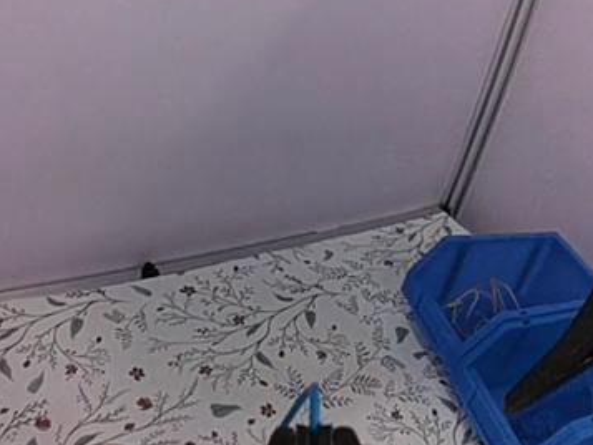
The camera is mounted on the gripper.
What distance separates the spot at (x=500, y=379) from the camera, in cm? 64.1 cm
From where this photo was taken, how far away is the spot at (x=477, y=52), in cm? 83.1 cm
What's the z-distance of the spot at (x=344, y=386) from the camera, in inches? 24.5 in
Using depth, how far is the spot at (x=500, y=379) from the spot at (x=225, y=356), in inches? 12.9 in
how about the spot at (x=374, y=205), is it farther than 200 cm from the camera No
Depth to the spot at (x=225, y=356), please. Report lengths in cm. 62.4 cm
